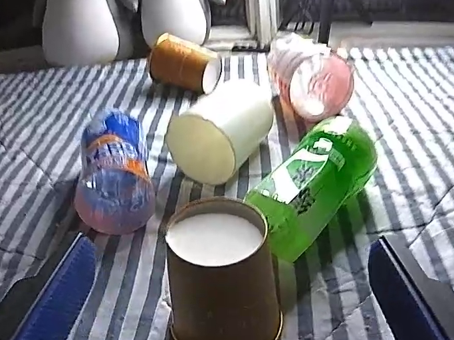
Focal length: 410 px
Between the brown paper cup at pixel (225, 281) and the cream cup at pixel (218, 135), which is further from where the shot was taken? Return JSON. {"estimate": "cream cup"}
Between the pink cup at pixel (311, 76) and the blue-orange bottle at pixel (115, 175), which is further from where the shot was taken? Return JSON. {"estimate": "pink cup"}
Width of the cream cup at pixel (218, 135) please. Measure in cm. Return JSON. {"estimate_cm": 7.4}
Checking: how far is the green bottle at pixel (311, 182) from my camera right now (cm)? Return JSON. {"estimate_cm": 28.8}
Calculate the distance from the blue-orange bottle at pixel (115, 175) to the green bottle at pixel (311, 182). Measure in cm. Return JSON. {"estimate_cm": 15.2}
